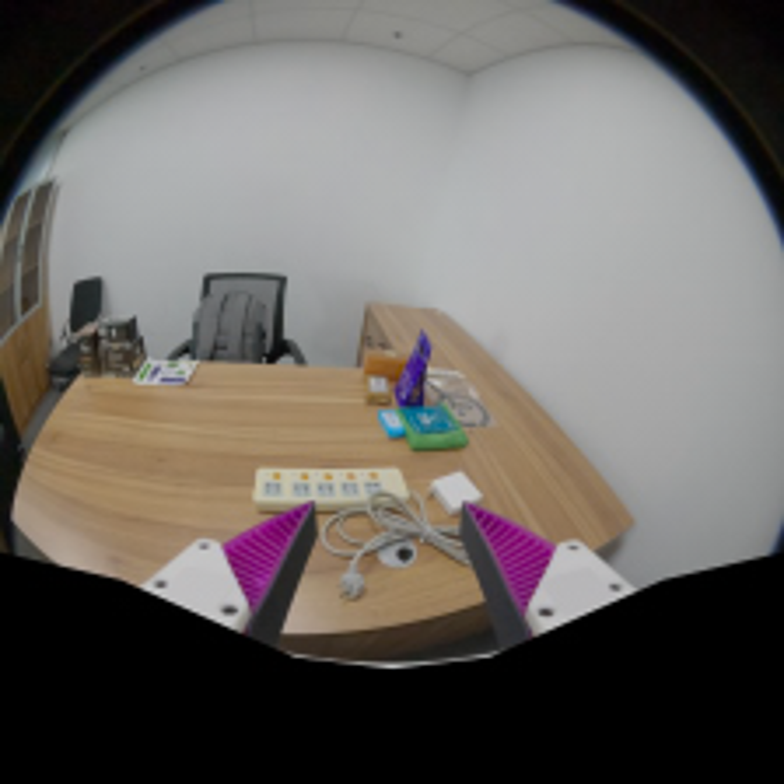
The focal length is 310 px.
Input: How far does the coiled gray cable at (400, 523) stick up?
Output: ~1.3in
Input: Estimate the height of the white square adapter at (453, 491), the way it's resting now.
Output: ~1.2in
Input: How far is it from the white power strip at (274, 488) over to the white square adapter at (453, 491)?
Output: ~12.8in
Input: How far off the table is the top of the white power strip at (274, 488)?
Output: ~1.4in
